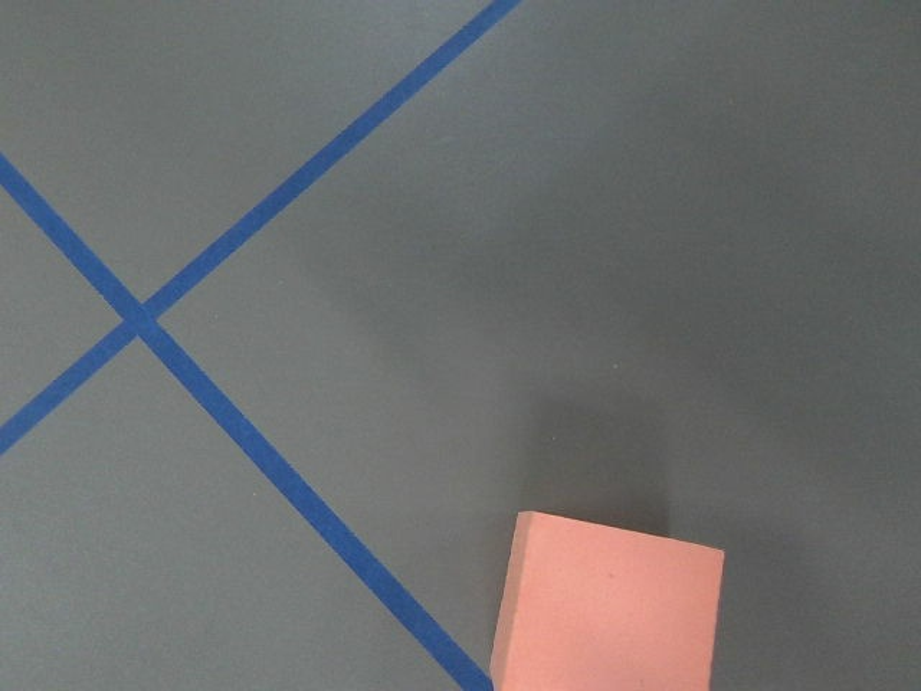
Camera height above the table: 11.2 inches
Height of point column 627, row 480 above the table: 0.0 inches
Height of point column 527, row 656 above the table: 2.5 inches
